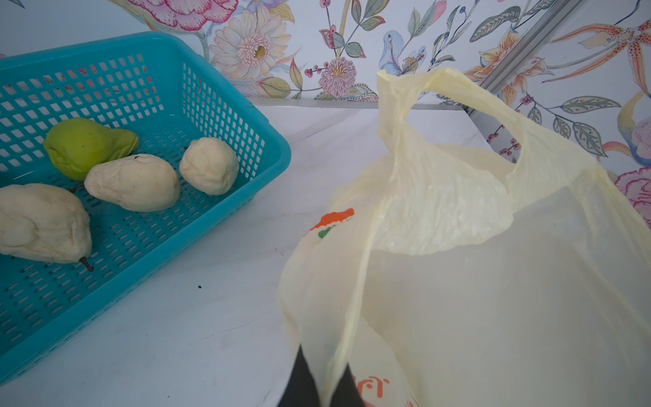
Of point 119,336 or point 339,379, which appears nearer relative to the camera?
point 339,379

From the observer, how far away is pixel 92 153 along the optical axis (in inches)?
10.13

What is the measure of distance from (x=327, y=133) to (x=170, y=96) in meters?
0.27

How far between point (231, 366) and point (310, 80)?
48.5 cm

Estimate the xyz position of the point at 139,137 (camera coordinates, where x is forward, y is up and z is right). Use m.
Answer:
(0.339, 0.085, -0.271)

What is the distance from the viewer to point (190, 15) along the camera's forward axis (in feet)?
1.13

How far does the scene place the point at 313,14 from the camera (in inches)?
15.61

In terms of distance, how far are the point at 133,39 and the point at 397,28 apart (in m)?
0.45

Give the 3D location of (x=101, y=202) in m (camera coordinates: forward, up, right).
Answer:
(0.283, -0.005, -0.274)

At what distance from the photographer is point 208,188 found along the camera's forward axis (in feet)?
0.93

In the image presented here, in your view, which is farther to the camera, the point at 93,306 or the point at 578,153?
the point at 93,306

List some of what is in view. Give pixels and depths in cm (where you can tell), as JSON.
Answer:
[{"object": "basket", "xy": [218, 106], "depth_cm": 31.2}, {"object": "plastic bag", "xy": [440, 197]}]

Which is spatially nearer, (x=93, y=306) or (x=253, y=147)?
(x=93, y=306)

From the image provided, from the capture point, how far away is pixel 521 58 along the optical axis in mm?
589

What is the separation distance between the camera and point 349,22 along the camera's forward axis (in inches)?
16.88

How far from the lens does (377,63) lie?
0.52 m

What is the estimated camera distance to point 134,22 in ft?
1.08

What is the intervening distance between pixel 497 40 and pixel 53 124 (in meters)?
0.86
